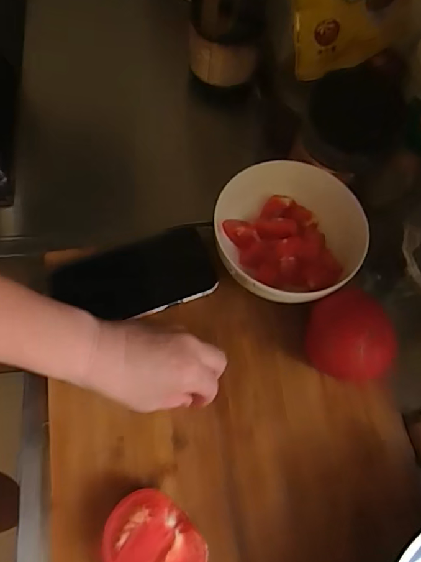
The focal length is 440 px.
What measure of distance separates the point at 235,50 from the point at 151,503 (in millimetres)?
493

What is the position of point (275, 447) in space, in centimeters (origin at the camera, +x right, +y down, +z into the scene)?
(6.0, 15.4, 40.9)

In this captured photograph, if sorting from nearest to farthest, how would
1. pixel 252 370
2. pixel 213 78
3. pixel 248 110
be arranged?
pixel 252 370 < pixel 213 78 < pixel 248 110

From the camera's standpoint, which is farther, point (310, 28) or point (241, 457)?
point (310, 28)

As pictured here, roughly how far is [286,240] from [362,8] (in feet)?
0.83

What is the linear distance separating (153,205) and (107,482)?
0.45 m

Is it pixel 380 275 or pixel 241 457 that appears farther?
pixel 380 275

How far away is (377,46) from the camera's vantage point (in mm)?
487

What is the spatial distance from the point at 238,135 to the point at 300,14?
21.9cm

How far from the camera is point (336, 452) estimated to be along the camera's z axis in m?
0.41

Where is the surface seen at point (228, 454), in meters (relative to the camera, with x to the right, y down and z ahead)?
(0.017, 0.160, 0.408)

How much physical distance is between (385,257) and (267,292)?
13.9 centimetres

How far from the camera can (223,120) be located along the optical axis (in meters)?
0.64

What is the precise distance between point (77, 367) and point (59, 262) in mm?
171

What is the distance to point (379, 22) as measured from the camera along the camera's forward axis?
47.4 cm

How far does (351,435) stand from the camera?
422 mm

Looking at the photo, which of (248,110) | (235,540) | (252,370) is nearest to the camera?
(235,540)

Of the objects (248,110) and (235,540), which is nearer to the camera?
(235,540)

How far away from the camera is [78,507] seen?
0.39 m

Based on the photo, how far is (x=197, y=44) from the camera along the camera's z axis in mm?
529

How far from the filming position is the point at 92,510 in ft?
1.27

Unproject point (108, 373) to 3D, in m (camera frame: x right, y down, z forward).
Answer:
(-0.076, 0.069, 0.331)

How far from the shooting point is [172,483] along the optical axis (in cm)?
39.9
